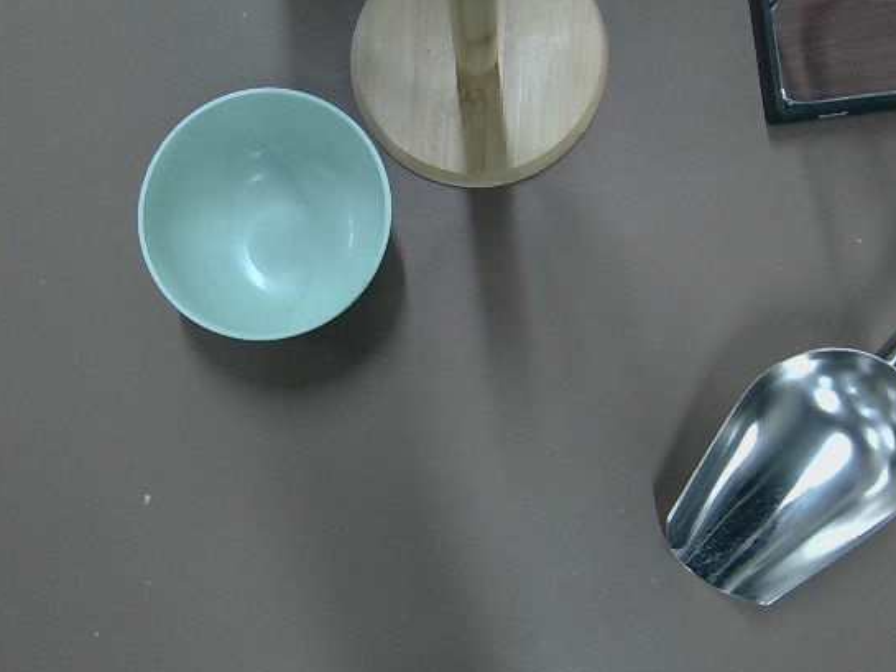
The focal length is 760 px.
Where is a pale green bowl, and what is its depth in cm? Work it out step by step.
Position in the image: (265, 214)
Endpoints: (138, 214), (390, 214)
Size in pixels = 390 - 138 = 252 px
Physical size: about 13.3 cm
Distance = focal length * physical size / size in pixels = 760 * 13.3 / 252 = 40.1 cm
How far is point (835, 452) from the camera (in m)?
0.399
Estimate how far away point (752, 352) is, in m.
0.430
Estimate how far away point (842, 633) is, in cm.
41.7
